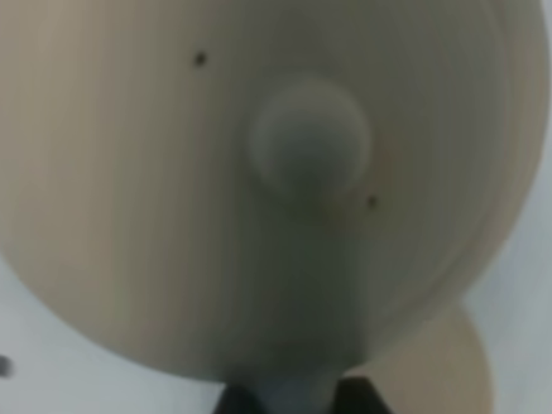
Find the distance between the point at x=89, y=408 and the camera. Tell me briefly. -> Approximately 9.1 inches.
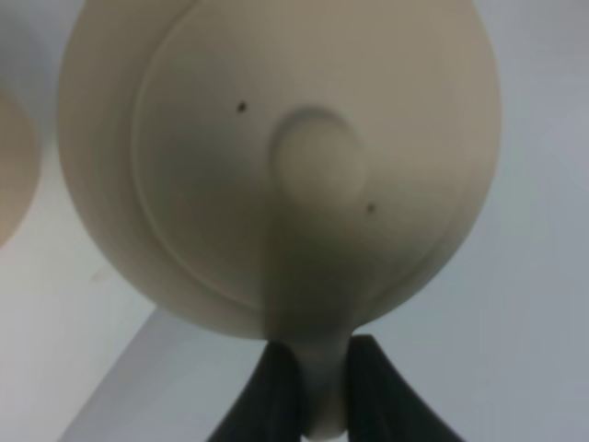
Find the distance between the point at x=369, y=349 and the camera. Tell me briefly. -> Approximately 4.3 inches.
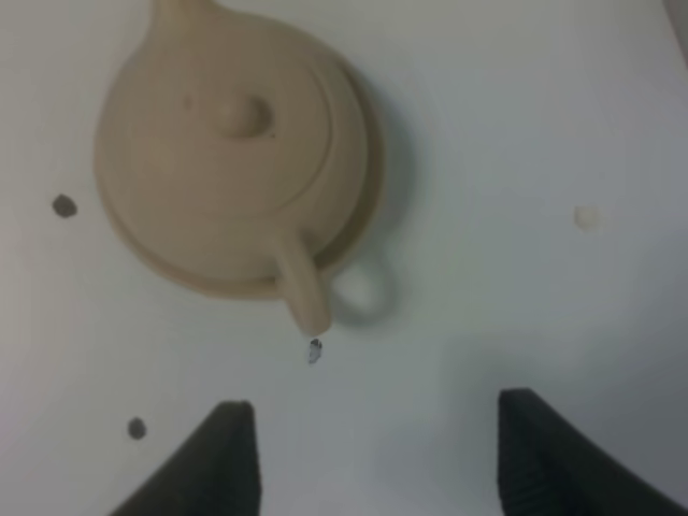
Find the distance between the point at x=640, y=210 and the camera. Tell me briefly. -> Approximately 11.0 inches.
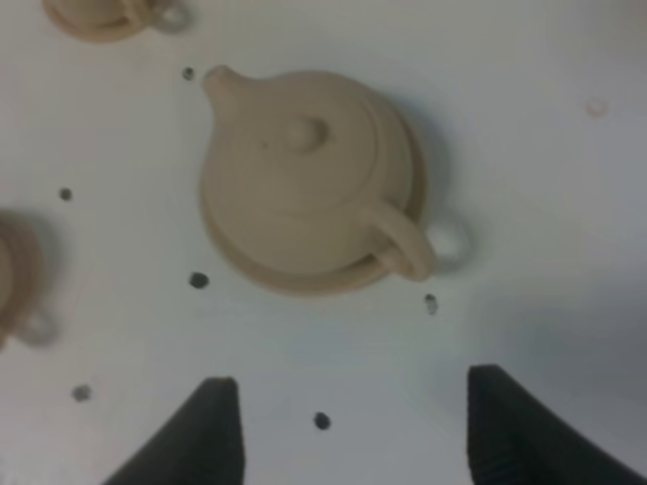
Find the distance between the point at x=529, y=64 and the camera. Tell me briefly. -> Approximately 12.1 inches.
